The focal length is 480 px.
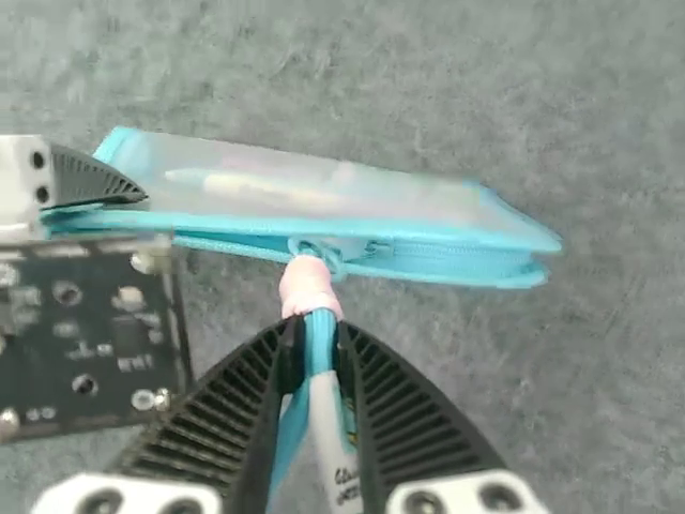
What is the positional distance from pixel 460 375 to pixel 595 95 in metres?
0.21

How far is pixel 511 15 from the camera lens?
1.040ft

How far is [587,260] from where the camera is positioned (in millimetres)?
322

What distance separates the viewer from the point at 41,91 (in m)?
0.28

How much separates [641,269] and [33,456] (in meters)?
0.39

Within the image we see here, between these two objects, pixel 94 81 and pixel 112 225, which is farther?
pixel 94 81

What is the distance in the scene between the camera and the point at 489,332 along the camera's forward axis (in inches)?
12.27

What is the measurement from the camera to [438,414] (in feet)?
0.31

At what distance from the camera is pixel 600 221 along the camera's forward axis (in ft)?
1.06

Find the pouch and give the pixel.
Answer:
[320,221]

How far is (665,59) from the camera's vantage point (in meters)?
0.33

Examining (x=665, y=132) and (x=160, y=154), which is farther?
(x=665, y=132)

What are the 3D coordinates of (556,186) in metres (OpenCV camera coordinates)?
(0.134, -0.047, 0.319)

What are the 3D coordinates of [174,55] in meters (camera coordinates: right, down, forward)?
(-0.105, -0.119, 0.285)

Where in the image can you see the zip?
(429, 255)

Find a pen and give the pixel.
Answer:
[248, 187]

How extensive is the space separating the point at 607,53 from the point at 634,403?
23.6 centimetres

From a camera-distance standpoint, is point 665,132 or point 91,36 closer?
point 91,36

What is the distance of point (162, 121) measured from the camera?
0.28 meters

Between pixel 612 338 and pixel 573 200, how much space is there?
9.6 cm
